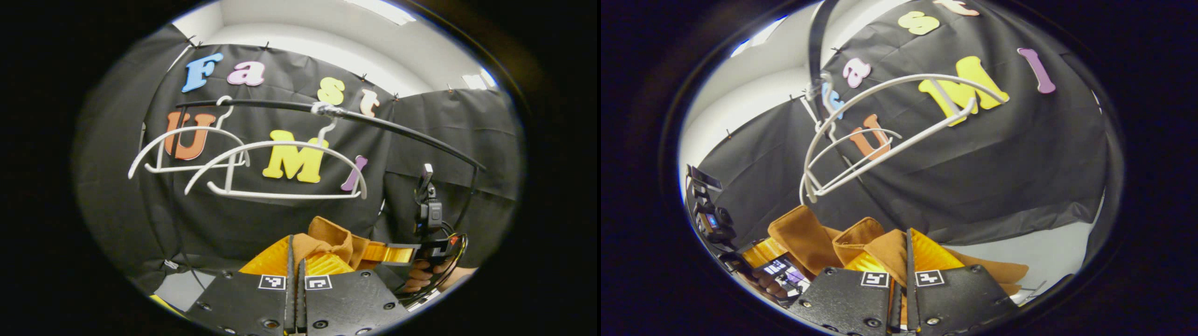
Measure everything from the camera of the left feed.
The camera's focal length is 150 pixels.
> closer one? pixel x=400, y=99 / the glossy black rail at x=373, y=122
the glossy black rail at x=373, y=122
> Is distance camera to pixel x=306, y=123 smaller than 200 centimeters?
yes
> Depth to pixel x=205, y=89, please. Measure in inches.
23.1 inches
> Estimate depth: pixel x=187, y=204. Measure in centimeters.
63.7 centimeters
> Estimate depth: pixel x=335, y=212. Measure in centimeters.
94.1 centimeters
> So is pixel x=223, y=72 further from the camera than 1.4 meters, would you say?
no
